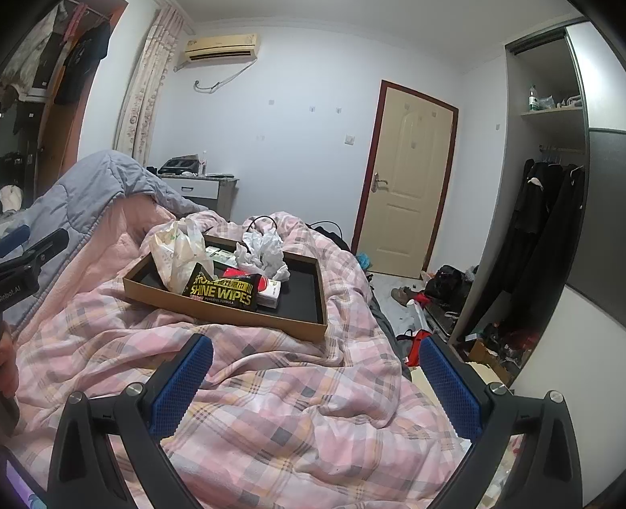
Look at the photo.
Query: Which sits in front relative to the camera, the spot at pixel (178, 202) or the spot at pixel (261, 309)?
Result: The spot at pixel (261, 309)
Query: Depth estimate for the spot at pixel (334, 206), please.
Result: 2.279 metres
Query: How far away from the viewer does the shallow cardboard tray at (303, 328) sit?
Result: 0.314 metres
